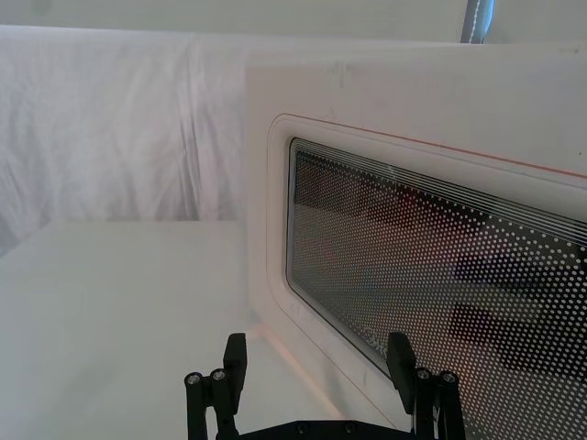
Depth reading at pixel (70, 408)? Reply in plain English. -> 0.277 m from the camera.
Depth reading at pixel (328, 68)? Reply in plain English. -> 0.208 m from the camera.
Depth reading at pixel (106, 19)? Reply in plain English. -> 0.753 m from the camera.
